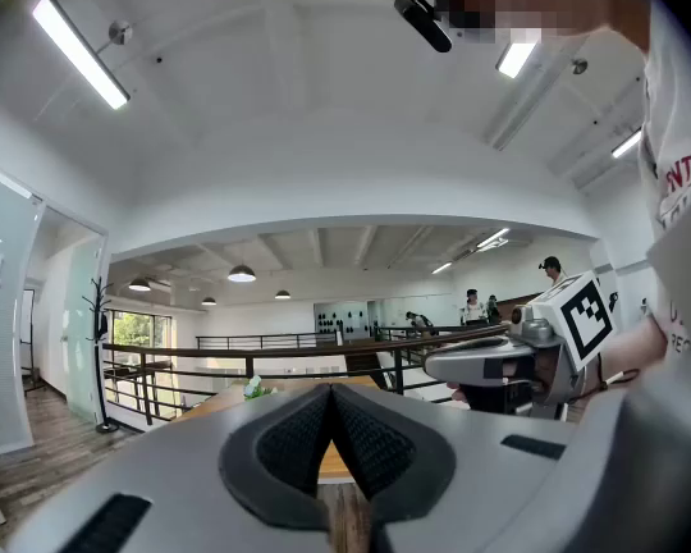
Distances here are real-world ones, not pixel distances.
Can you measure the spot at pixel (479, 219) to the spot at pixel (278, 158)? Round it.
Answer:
Somewhere around 2.3 metres.
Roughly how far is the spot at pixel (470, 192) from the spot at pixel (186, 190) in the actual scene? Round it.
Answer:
It's about 3.3 metres.
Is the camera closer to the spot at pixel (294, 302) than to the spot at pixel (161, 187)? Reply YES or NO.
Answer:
NO
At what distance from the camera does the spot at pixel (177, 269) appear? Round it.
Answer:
Estimated at 4.8 metres.
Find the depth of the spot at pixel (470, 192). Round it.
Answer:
Close to 1.9 metres.
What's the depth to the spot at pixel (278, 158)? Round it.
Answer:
The camera is 1.9 metres from the spot at pixel (278, 158).
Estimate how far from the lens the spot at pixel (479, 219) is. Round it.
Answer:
The camera is 1.9 metres from the spot at pixel (479, 219).
